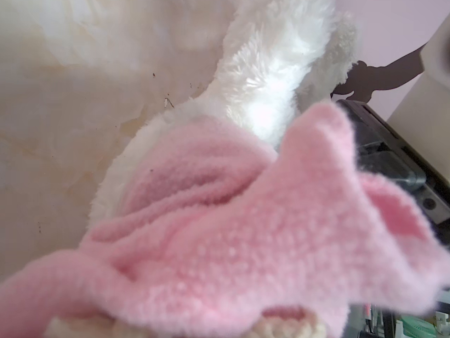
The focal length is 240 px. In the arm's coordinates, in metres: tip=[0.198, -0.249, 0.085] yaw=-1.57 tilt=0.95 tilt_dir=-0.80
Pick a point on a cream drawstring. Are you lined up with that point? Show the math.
Cream drawstring: at (100, 334)
Going straight down, the gripper lands at: (100, 271)
Error right in the picture ≈ -0.047 m
Error up in the picture ≈ 0.013 m, after correcting for the viewing angle (in raw pixels, the point is below the landing spot)
Picture right, in the arm's axes = (cos(yaw), sin(yaw)) = (cos(-1.57), sin(-1.57)) = (0.001, -1.000)
Picture up, in the arm's axes = (-sin(yaw), cos(yaw)) = (1.000, 0.001)
Move = error right × picture right + error up × picture up = -0.047 × (0.001, -1.000) + 0.013 × (1.000, 0.001) = (0.013, 0.047) m
New position = tip + move = (0.198, -0.249) + (0.013, 0.047) = (0.211, -0.202) m
Distance to move = √(0.013² + 0.047²) = 0.049 m
Lined up (within 0.02 m)? 0.049 ≥ 0.02, so no
